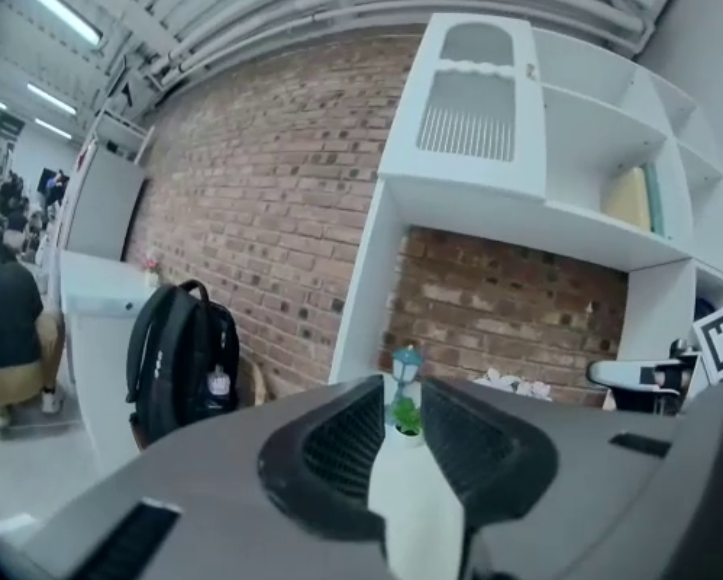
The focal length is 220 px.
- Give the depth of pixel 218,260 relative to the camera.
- 39.7in
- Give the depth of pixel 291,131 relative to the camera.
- 35.6in
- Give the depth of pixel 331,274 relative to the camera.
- 30.5in
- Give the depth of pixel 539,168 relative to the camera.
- 10.3in
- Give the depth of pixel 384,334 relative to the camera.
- 27.4in
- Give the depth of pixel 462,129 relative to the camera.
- 12.9in
